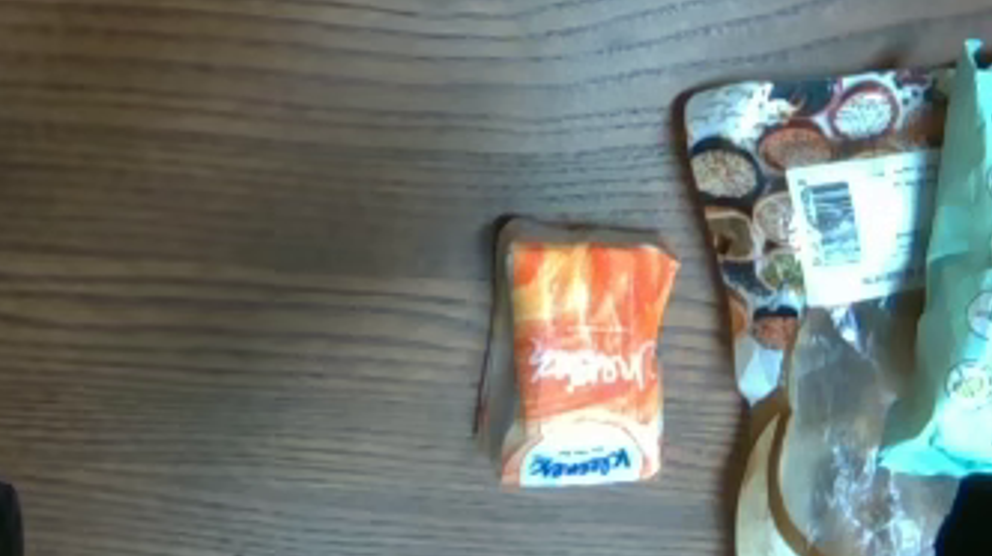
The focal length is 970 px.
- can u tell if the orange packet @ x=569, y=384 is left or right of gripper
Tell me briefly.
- Right, judging by the image.
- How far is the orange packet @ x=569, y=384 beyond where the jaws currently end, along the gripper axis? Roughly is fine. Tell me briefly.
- Estimated 6 in.
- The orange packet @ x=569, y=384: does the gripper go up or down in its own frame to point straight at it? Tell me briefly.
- Shift down.
